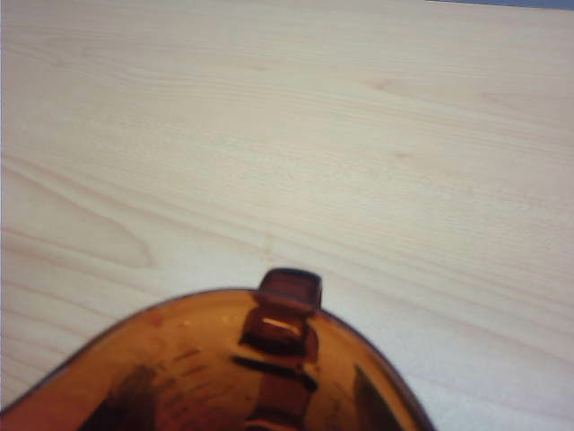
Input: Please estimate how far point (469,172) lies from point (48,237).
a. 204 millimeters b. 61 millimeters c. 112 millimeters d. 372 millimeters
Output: a
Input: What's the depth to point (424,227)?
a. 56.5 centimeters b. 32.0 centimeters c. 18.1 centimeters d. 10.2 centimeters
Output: c
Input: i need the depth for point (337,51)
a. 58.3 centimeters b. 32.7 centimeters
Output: b
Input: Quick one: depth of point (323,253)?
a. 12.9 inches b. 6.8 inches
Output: b
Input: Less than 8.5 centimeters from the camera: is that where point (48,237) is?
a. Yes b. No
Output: b
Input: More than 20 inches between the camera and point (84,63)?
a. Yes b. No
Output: b
